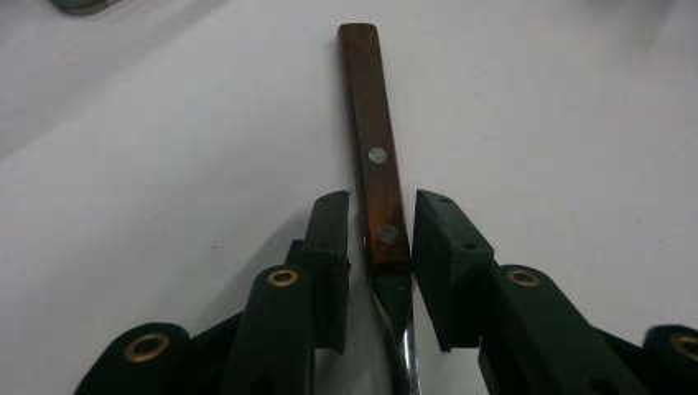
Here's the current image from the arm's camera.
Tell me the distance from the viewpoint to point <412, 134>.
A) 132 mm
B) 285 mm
A
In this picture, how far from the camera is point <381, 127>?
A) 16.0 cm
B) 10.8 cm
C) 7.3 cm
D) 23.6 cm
B
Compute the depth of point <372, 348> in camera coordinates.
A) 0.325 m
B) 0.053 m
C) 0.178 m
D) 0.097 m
D
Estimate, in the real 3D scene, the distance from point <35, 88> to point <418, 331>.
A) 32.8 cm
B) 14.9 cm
B
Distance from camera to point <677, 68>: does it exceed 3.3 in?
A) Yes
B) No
A
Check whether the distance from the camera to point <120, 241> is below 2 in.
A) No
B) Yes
A
